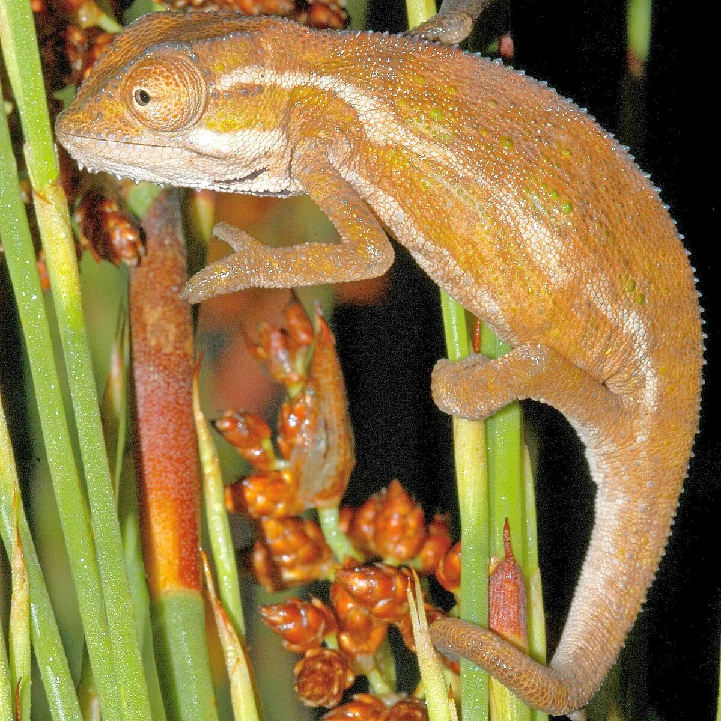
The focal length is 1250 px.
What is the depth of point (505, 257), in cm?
9.5
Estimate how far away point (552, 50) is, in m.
0.13
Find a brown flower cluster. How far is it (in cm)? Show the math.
Pixel: (302, 541)
Opposite edges: (288, 307), (374, 717)
Span in the image = sqrt((374 - 288)^2 + (717 - 307)^2) = 419 px
Physical span ≈ 3.4 cm
Depth = focal length * physical span / span in the image = 1250 * 3.4 / 419 = 10.1 cm
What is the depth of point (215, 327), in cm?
13.6
